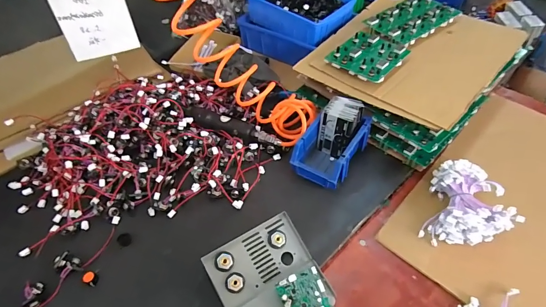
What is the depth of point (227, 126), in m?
0.699
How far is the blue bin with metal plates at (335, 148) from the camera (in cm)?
65.9
